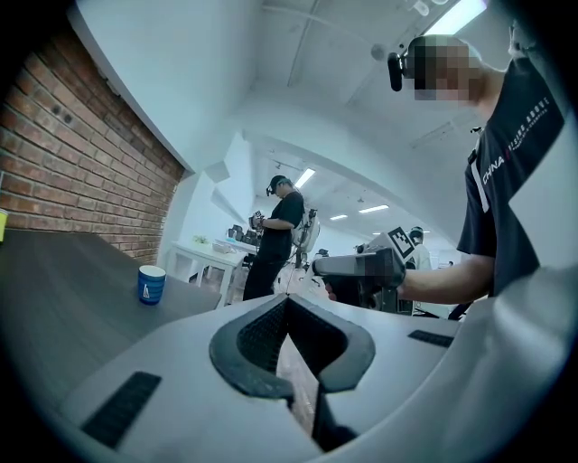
Give the depth of the point at column 186, row 191 relative to the camera.
approximately 109.6 cm

In this picture, how far from the camera is the point at column 349, row 107?
approximately 166.8 cm

Give the depth of the point at column 334, row 260 relative to the camera.
approximately 19.1 cm

How far is the point at column 163, row 188 from me, looking through this camera?
approximately 89.4 cm

The point at column 349, row 142: less than 300 cm from camera? (yes/no)
yes

How far is it from the point at column 186, row 191 over to the point at column 253, row 116?
approximately 120.4 cm

camera to the point at column 165, row 201 distance pls
approximately 96.4 cm

What's the depth of the point at column 253, row 116 in this frame?
approximately 138.6 cm

